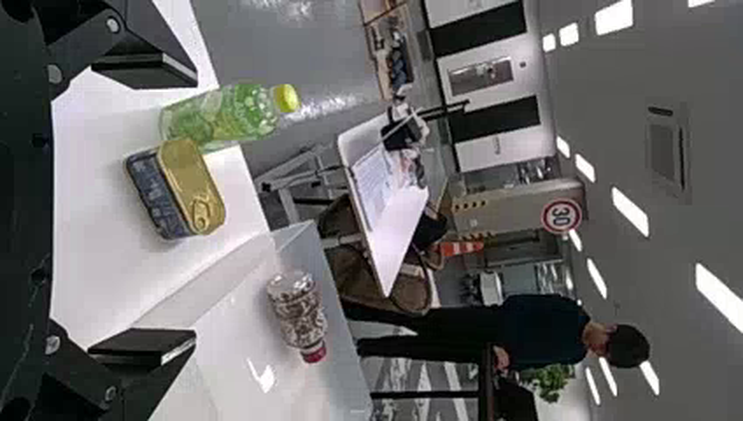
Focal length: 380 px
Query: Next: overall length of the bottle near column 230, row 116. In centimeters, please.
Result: 15.7
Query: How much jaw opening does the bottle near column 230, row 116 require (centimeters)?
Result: 5.7
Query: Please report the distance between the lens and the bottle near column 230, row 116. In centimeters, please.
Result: 38.6
